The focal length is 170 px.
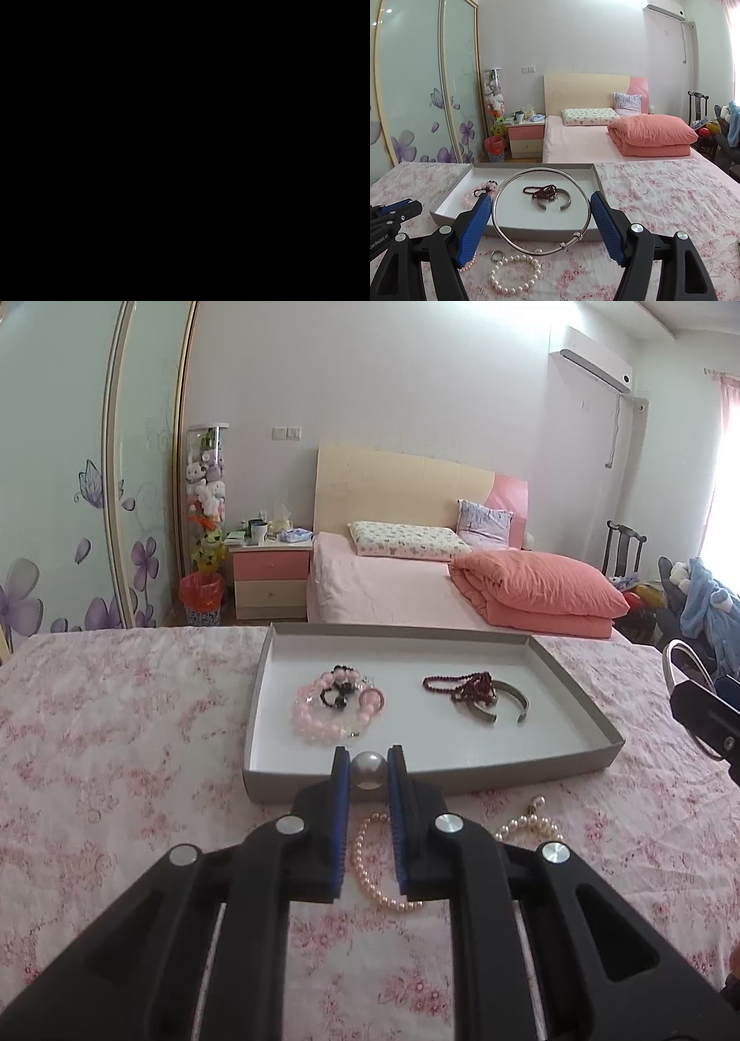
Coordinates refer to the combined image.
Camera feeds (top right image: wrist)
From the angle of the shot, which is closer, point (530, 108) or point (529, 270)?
point (529, 270)

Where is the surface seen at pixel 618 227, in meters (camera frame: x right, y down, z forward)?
(0.033, 0.039, 0.076)

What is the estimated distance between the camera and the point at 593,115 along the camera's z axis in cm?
186.3

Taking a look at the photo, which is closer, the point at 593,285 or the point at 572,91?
the point at 593,285

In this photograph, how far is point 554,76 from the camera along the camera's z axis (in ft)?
6.725

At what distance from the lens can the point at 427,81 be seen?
1.036 m

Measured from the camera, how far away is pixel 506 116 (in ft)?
7.454

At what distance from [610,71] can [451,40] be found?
6.592 ft

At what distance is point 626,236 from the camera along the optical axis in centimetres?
7.1

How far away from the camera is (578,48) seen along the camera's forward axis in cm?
195.2

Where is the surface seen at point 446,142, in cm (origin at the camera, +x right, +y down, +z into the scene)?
(-103.0, -7.4, 137.5)

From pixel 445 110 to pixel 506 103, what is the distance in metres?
0.975

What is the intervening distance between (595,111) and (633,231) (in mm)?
2058

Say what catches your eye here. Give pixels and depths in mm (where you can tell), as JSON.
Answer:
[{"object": "silver ring bangle", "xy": [511, 243]}, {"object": "flowery desk cloth", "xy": [652, 192], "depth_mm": 338}]

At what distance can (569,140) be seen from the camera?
148.0cm

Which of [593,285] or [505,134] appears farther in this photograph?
[505,134]

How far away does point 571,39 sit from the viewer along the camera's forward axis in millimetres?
1902

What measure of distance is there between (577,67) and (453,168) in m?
2.061
